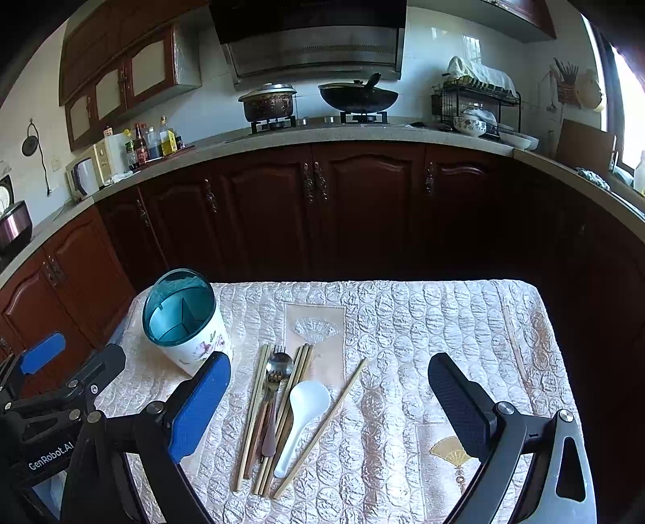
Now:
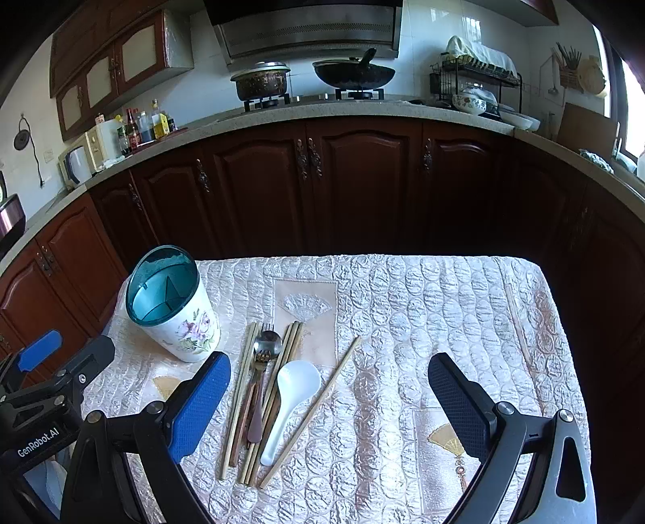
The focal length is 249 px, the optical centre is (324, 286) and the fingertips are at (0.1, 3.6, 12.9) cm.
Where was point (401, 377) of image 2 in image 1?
[405, 396]
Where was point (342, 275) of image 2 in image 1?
[350, 301]
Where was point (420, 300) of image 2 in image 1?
[422, 324]
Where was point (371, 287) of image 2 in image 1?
[376, 312]
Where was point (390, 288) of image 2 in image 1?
[395, 313]
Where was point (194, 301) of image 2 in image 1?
[211, 324]
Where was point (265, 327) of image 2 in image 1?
[277, 349]
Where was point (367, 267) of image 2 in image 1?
[373, 293]
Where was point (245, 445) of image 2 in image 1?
[259, 459]
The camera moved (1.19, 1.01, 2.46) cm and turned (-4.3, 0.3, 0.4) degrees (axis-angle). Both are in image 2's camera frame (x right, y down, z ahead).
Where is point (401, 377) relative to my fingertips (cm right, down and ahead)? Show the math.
Same point in image 1: (405, 396)
Lens distortion: too large to triangulate
Depth ≈ 29.4 cm
Right of the camera ≈ 9.9 cm
Down from the camera ≈ 11.7 cm
Offset = (right, down, depth) - fingertips = (9.9, 11.7, 29.4) - (0.1, 3.6, 12.9) = (9.8, 8.1, 16.5) cm
Between the fingers? no
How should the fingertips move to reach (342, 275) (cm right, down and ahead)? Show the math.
Same point in image 1: (350, 301)
Lens distortion: small
Corrected for the turn = (350, 301) rotated by (4.3, -0.3, -0.4) degrees = (349, 282)
Parallax in x = 349 - 342 = 7 px, too small to triangulate
Depth ≈ 38.0 cm
Right of the camera = (x - centre x) * depth / focal length = (342 - 324) * 38.0 / 249 = 2.7 cm
Down from the camera = (y - centre y) * depth / focal length = (275 - 286) * 38.0 / 249 = -1.7 cm
Offset = (right, down, depth) - fingertips = (2.7, -1.7, 38.0) - (0.1, 3.6, 12.9) = (2.6, -5.3, 25.1) cm
Between the fingers? no
